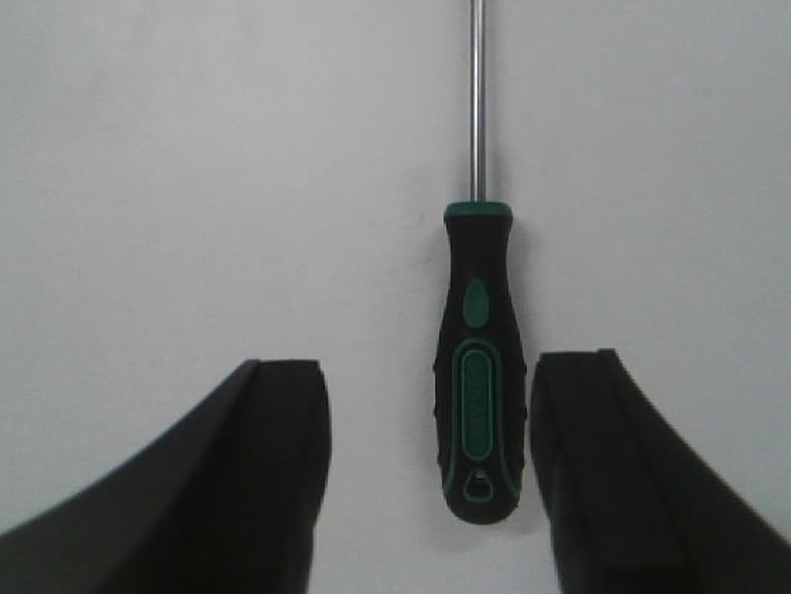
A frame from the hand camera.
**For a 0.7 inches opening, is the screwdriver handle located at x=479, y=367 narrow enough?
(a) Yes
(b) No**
b

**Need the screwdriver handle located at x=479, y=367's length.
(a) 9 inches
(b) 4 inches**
b

